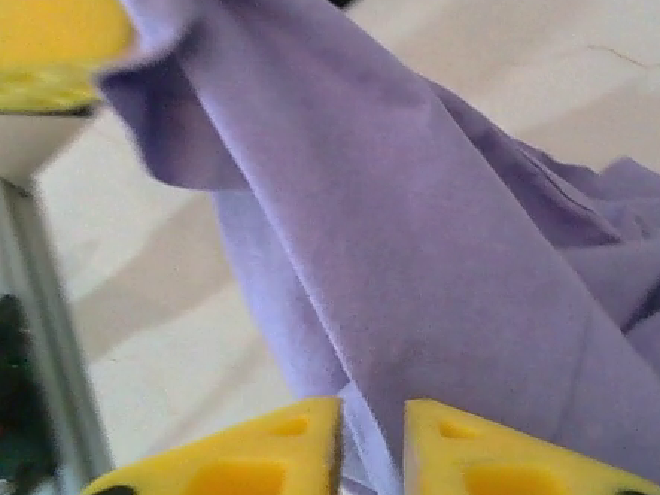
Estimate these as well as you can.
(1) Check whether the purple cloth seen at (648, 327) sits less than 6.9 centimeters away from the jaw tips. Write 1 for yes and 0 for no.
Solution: 0
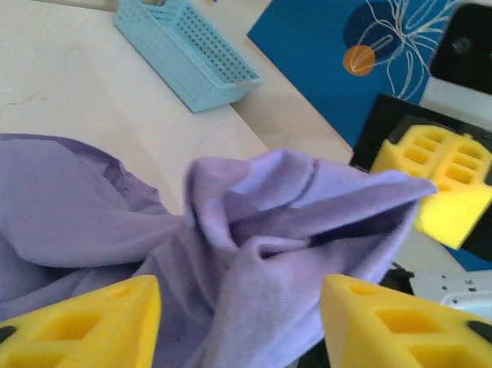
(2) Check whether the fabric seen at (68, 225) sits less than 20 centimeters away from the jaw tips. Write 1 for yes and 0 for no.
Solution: 0
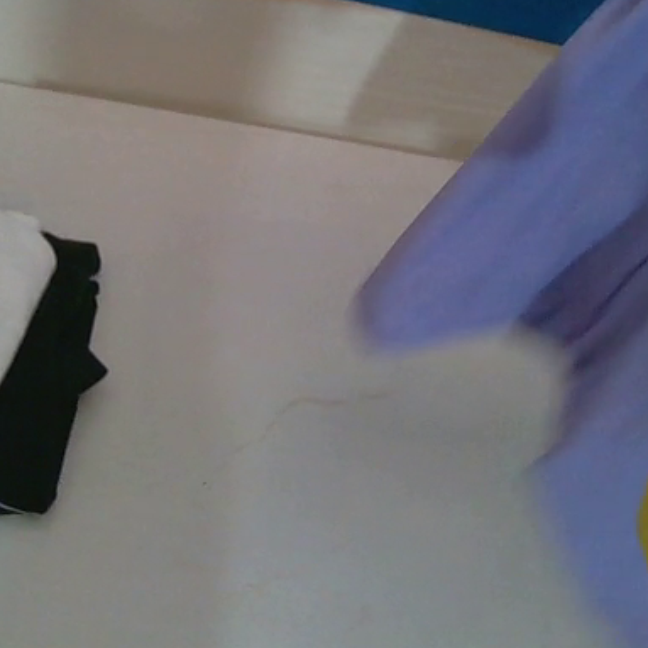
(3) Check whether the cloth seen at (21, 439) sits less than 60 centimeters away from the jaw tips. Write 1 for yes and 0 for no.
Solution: 1
